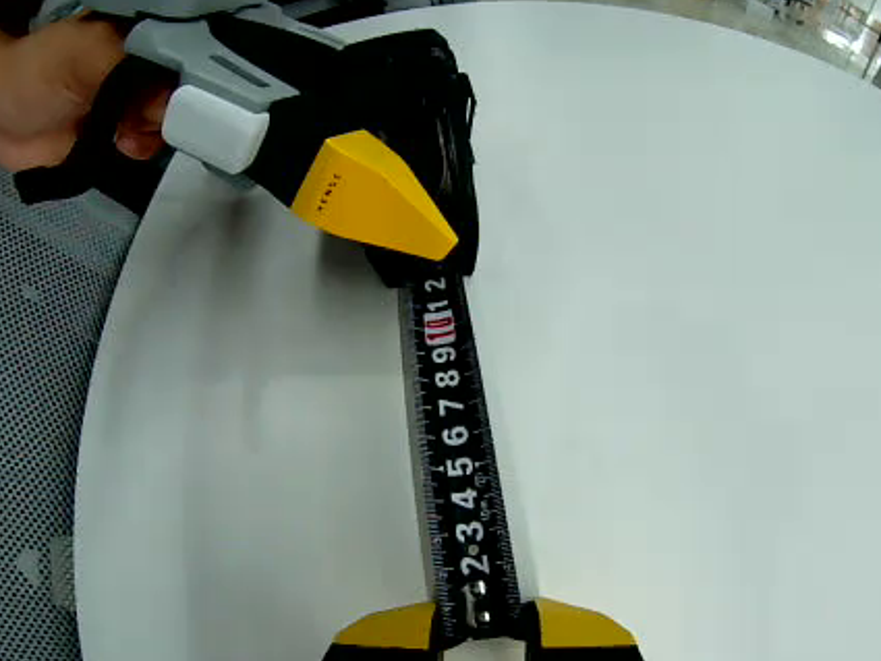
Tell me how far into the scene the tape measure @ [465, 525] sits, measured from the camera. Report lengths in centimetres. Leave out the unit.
11.3
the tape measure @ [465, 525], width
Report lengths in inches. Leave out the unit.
0.9
